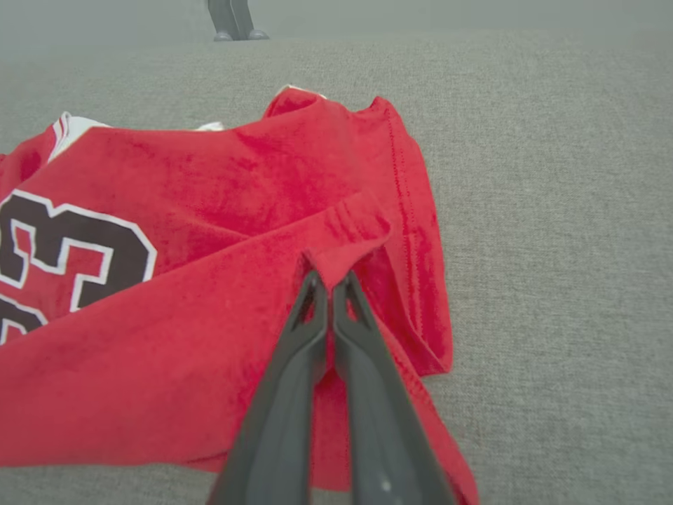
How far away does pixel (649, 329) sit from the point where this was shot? It's roughly 14.9 centimeters from the lens.
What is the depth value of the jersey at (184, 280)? Roughly 13.5 centimeters.
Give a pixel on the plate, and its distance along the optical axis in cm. I can't find the plate in this picture.
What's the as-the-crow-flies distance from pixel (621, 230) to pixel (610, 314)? Just about 5.0 centimeters.
